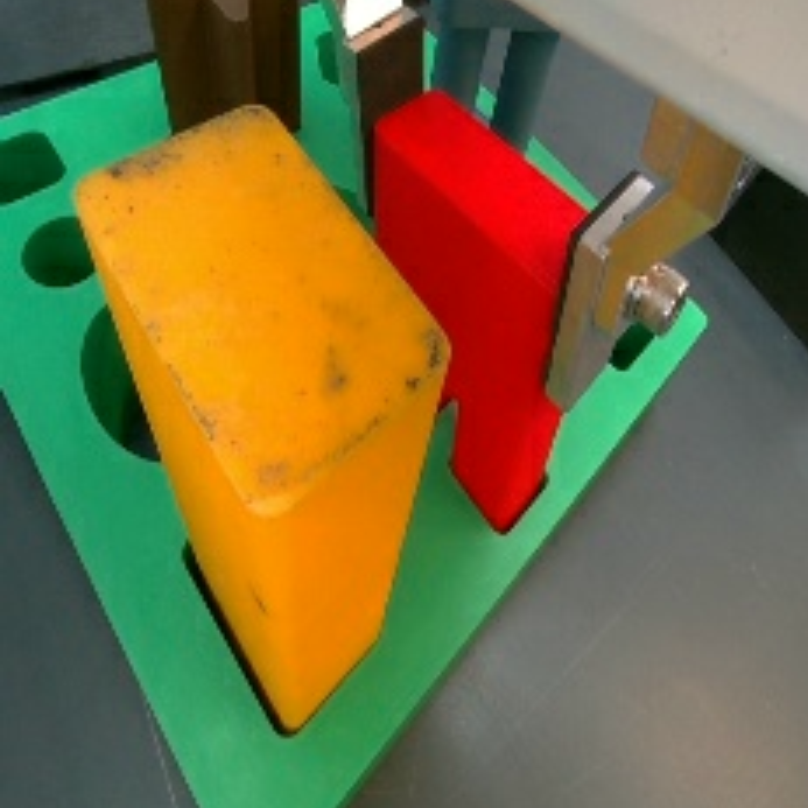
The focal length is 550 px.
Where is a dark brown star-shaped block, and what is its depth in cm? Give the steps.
Position in the image: (225, 19)
Endpoints: (156, 31), (296, 27)
Apparent span = sqrt((296 - 156)^2 + (31 - 27)^2) = 140 px
Real span ≈ 5.0 cm
Depth = focal length * real span / apparent span = 550 * 5.0 / 140 = 19.6 cm
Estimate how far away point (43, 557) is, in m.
0.194
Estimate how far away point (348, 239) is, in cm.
8.1
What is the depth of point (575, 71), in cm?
41.0
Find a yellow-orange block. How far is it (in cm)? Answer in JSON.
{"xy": [288, 376], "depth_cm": 6.9}
